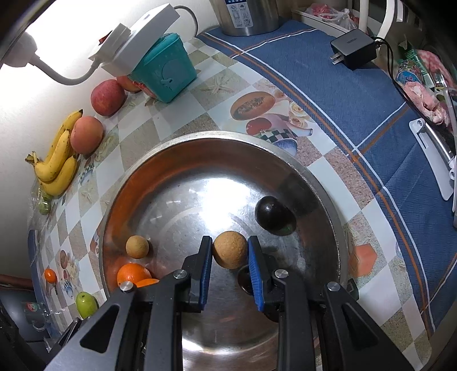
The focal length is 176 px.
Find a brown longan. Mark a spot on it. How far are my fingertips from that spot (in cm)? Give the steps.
Where the fingertips would meet: at (229, 244), depth ≈ 12.9 cm
Brown longan: at (230, 253), depth ≈ 11.7 cm
Ahead = object depth - fingertip depth = 11.7 - 12.9 = -1.2 cm
Right of the fingertips ≈ 0.1 cm
Down from the fingertips ≈ 0.3 cm
Distance = √(ahead² + right² + down²) = √((-1.2)² + 0.1² + 0.3²) = 1.2 cm
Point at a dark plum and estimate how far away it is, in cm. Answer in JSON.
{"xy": [274, 214], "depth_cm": 12.2}
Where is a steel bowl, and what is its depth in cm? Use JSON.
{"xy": [217, 137], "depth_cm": 13.9}
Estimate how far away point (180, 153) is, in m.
0.16
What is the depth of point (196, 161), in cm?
16.1
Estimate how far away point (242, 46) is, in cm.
21.5
